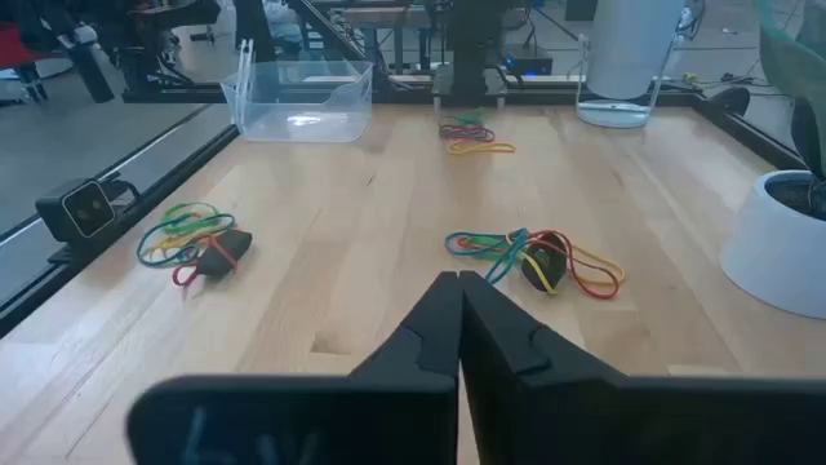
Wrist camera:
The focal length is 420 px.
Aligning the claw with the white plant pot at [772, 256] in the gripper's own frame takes 25.3cm to the right and 6.9cm down.
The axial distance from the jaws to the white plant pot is 18.0cm.
